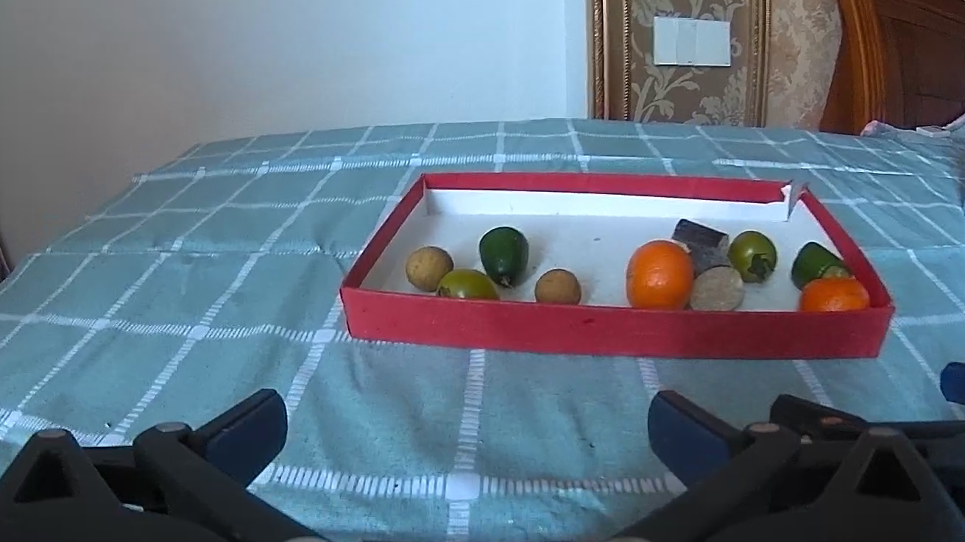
need width of the green avocado at column 501, row 248
=> About 3.0 cm.
Distance of the carved wooden headboard at column 914, row 62 from the lens?
=> About 94.2 cm.
how far away is the green avocado at column 501, row 248 from the camera in this shot
=> About 33.7 cm.
